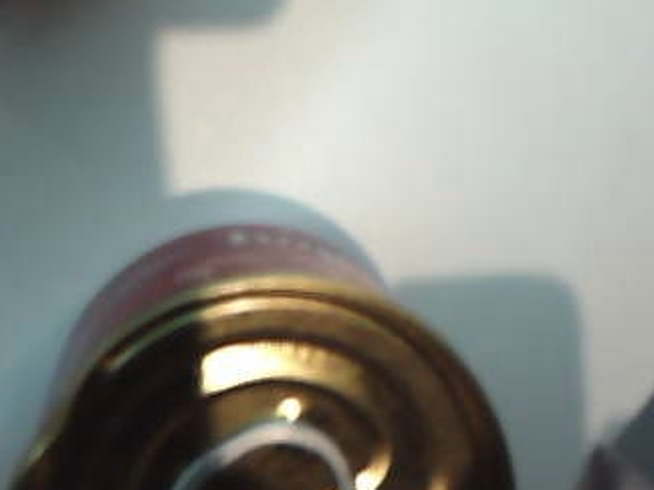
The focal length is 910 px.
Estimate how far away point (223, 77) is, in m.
0.13
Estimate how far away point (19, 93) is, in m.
0.12
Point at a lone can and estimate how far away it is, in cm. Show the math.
Position in the image: (263, 444)
Opposite edges: (51, 410), (489, 410)
Apparent size = 489 - 51 = 438 px
Physical size ≈ 4.6 cm
Distance = focal length · physical size / apparent size = 910 · 4.6 / 438 = 9.6 cm
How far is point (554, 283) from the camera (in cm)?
14.1
